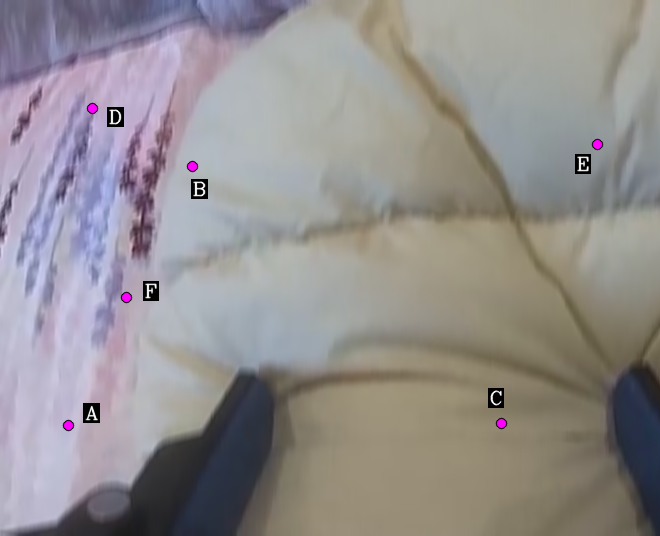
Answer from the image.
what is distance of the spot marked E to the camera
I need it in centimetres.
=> 10.2 centimetres
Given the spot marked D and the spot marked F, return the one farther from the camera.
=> the spot marked D
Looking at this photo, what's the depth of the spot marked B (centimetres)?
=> 13.7 centimetres
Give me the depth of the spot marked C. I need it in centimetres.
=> 10.5 centimetres
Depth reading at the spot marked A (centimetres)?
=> 19.7 centimetres
